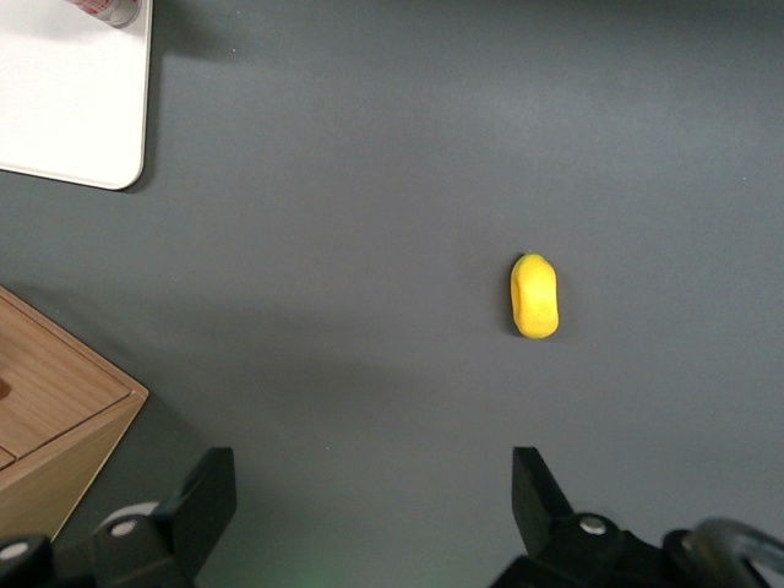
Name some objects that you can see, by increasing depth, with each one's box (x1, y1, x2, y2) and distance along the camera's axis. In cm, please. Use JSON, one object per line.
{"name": "wooden drawer box", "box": [0, 288, 147, 537], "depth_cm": 45.9}
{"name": "yellow toy potato", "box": [511, 252, 559, 338], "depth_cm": 46.1}
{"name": "white tray", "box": [0, 0, 152, 190], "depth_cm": 49.1}

